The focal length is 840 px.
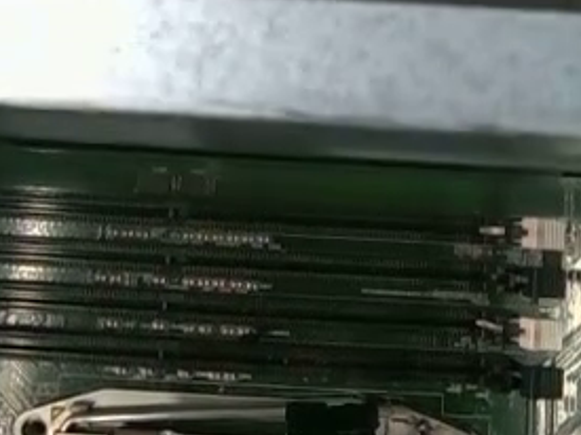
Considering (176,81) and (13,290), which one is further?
(13,290)

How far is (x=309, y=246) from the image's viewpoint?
0.623 ft

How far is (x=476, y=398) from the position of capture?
7.60 inches

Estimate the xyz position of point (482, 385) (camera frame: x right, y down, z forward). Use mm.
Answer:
(43, 37, 192)

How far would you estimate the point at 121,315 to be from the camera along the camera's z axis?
0.189 m

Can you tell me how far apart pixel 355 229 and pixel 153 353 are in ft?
0.173

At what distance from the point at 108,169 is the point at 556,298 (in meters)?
0.101

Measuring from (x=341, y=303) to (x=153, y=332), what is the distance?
4.2 centimetres

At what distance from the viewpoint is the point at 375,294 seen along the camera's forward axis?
19.0cm

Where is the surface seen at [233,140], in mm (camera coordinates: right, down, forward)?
(-13, -17, 188)

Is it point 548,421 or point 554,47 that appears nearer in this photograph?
point 554,47

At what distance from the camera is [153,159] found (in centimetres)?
18.9

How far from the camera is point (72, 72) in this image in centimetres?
4.2

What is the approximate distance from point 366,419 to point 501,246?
0.191ft

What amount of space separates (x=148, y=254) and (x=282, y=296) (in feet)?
0.102

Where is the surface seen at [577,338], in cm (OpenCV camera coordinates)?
(6.5, 2.7, 19.4)

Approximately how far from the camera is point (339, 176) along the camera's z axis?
0.190 metres

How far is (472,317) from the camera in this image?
19.0 centimetres

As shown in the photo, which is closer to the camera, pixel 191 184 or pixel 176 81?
pixel 176 81

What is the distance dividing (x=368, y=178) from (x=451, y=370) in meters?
0.046

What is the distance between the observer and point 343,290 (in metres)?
0.190
